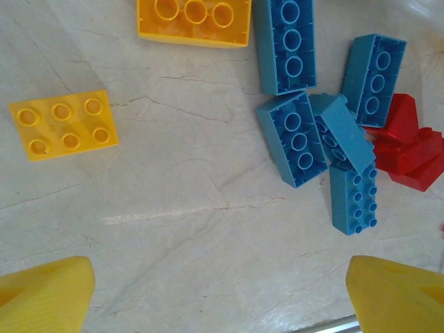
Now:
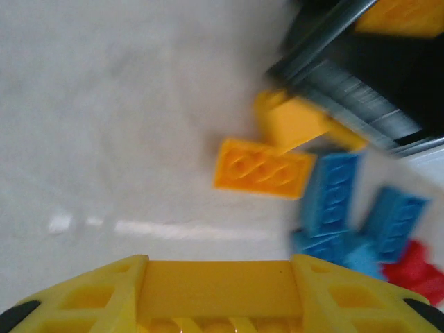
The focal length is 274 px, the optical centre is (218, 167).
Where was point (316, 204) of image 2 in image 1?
[271, 53]
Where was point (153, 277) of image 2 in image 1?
moved
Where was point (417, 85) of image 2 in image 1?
out of view
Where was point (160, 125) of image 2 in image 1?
out of view
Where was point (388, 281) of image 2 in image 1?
[379, 154]
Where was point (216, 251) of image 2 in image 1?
[174, 135]
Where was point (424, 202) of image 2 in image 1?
[401, 45]
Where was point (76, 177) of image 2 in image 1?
out of view
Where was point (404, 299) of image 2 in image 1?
on the gripper
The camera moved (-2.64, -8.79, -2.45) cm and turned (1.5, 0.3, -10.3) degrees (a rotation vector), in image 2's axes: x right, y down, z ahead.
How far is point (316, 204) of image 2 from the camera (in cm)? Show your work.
Same point in image 1: (271, 53)
Lens distortion: small
Corrected for the turn = (271, 53) rotated by (-1.5, -0.3, 10.3) degrees = (288, 72)
Disparity in y = 72 − 204 = -132 px
Pixels from centre = 72 − 167 = -95 px
Depth = (focal length × move down − pixels from centre × move ahead) / disparity = (274 × (-8.79) − (-95) × (-2.45)) / (-132) = (-2408.46 − 232.75) / (-132) = -2641.21 / (-132) = 20.0 cm
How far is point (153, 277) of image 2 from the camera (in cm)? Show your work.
Same point in image 1: it moved, so can't triangulate
Depth ≈ 8.4 cm
